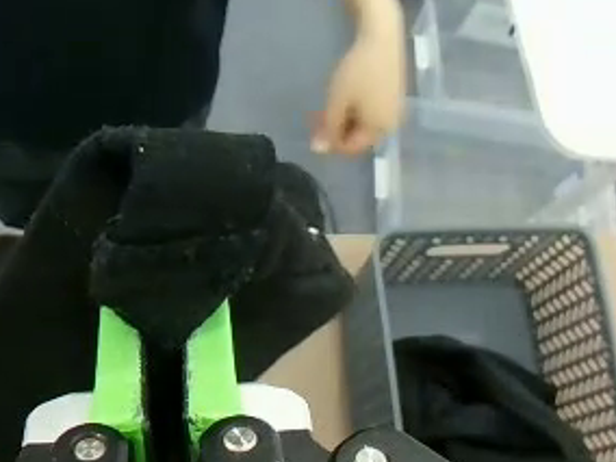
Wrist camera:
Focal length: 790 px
camera-to-point at (493, 18) distance ... 2.0 m
the point at (543, 152) depth ... 1.9 m
deeper object, the point at (471, 109) vs the point at (72, 96) ... the point at (471, 109)
